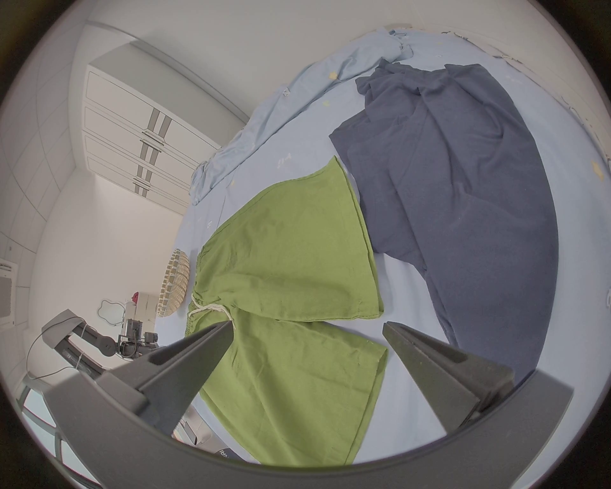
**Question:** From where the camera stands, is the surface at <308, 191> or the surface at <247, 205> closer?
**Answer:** The surface at <308, 191>

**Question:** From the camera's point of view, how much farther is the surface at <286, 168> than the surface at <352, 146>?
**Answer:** ~5.0in

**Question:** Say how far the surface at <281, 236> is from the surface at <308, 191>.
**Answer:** ~3.6in

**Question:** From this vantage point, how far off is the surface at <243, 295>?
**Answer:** ~10.3in

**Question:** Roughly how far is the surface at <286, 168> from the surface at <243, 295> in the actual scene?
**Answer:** ~11.7in

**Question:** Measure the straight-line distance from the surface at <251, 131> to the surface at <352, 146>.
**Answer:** ~21.5in

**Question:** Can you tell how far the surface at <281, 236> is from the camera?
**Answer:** ~11.3in

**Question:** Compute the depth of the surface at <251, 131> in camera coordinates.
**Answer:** ~22.9in

